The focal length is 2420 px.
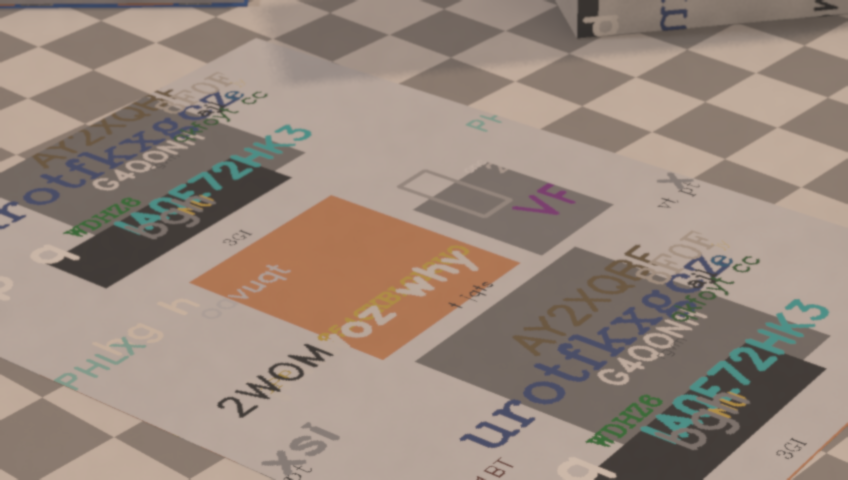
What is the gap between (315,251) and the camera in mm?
750

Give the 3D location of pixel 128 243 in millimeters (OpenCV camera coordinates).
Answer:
(-92, 1, 756)

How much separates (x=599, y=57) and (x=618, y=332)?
18.8 cm

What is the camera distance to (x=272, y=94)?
0.847m

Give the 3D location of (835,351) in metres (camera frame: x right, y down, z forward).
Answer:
(0.118, 0.032, 0.696)

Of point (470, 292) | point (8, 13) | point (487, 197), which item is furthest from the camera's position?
point (8, 13)

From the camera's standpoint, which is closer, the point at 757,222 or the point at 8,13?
the point at 757,222

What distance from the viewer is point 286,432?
0.663m

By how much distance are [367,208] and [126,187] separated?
8.1cm

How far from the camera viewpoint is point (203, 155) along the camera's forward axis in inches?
31.78

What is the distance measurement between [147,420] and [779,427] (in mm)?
174

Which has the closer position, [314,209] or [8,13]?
[314,209]

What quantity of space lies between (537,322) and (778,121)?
15.6 cm

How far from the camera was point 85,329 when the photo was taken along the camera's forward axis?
71.2 cm

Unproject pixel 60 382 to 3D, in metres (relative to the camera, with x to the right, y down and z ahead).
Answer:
(-0.103, 0.040, 0.687)

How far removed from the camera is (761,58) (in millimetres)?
868

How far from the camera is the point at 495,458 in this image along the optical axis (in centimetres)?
65.1

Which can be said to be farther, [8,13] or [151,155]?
[8,13]

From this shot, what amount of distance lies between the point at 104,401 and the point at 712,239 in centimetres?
20.0

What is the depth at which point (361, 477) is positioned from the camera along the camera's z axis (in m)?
0.644

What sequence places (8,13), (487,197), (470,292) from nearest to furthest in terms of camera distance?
(470,292) < (487,197) < (8,13)

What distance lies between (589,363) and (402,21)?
24.4cm

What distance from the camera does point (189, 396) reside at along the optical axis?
2.230ft
